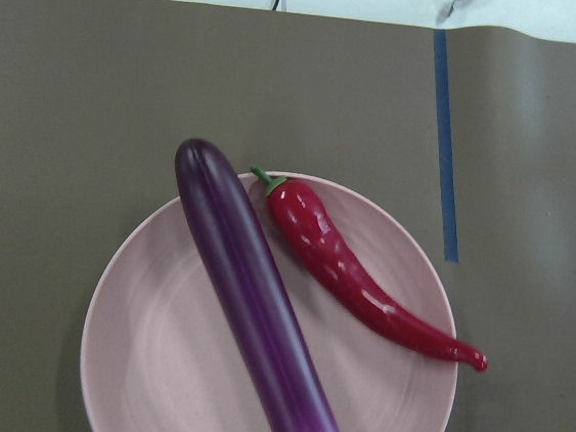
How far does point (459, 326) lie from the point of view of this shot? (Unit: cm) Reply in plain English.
In camera coordinates, point (459, 326) has a depth of 33.5 cm.
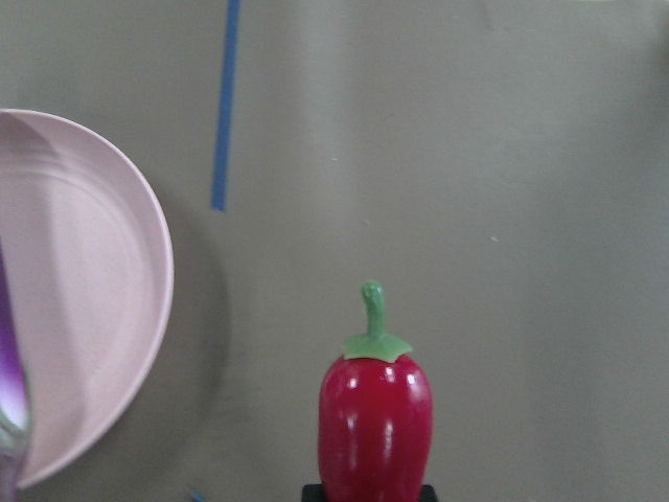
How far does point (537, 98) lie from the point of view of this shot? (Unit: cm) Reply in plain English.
In camera coordinates, point (537, 98) has a depth of 36.6 cm.
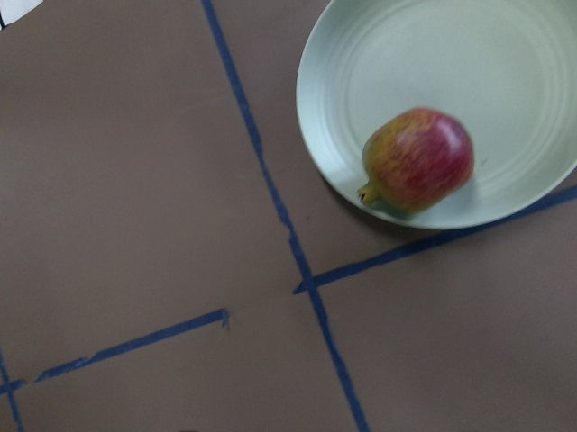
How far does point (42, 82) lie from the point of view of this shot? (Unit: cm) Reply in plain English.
In camera coordinates, point (42, 82) has a depth of 48.0 cm.
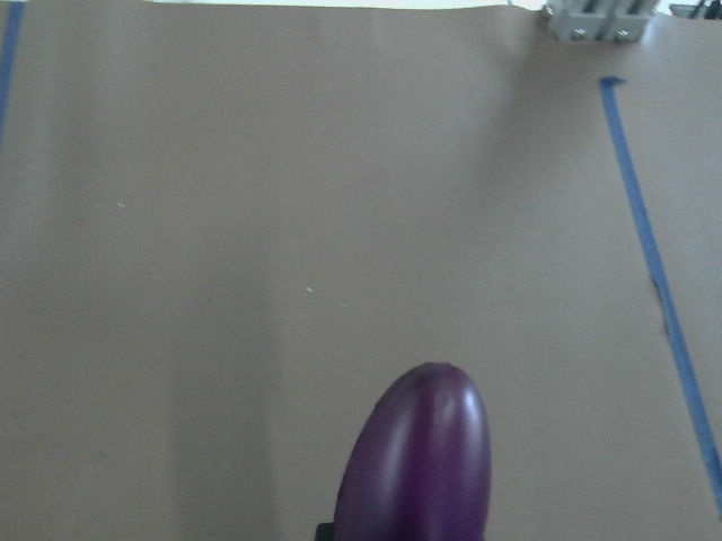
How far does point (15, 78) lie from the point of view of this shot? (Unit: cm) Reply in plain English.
In camera coordinates, point (15, 78) has a depth of 33.1 cm.
